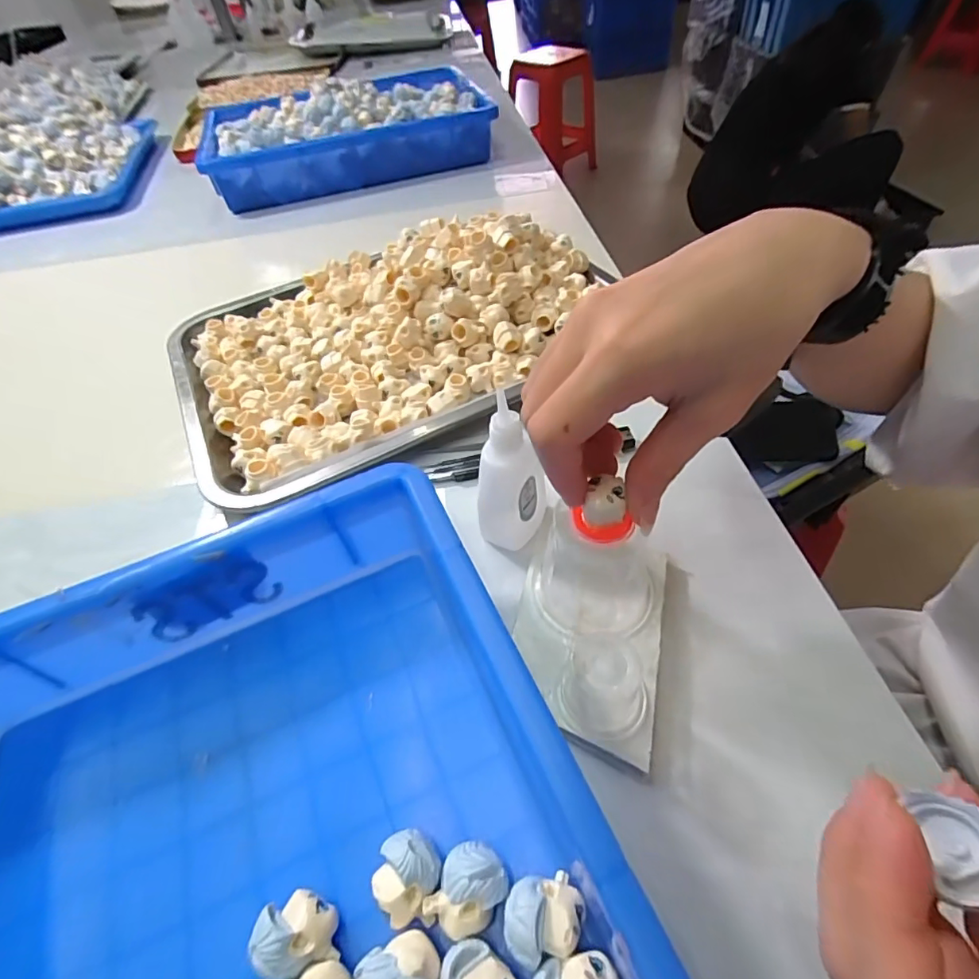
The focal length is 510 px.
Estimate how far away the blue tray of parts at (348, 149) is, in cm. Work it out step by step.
Opposite edges: (194, 165), (497, 109)
Actual span ~ 41.7 cm
Apparent span = sqrt((497 - 194)**2 + (165 - 109)**2) = 308 px
Depth = focal length * actual span / apparent span = 510 * 41.7 / 308 = 69.0 cm
